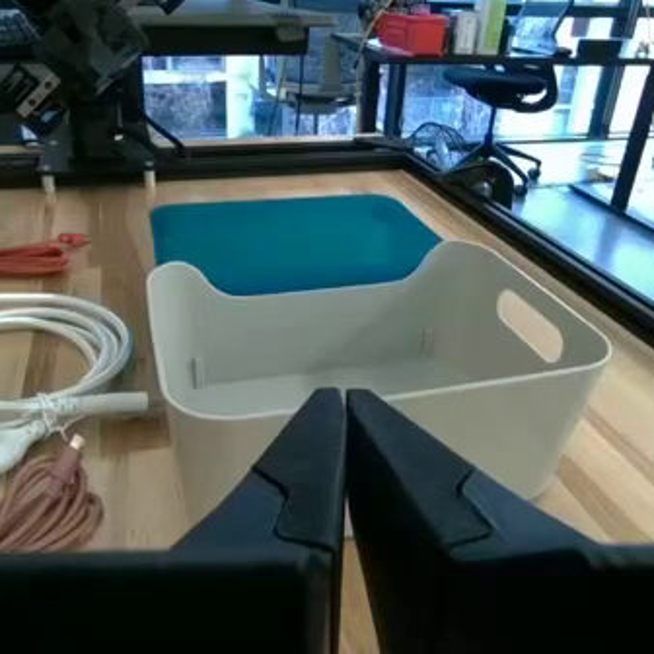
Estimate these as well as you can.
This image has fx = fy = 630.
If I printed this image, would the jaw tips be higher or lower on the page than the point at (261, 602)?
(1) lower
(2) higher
(2) higher
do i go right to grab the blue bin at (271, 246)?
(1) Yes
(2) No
(2) No
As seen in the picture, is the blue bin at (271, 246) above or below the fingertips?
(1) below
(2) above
(2) above
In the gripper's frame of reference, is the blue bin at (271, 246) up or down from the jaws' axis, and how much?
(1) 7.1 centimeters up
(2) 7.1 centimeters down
(2) 7.1 centimeters down
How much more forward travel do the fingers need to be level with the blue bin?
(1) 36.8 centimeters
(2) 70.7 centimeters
(1) 36.8 centimeters
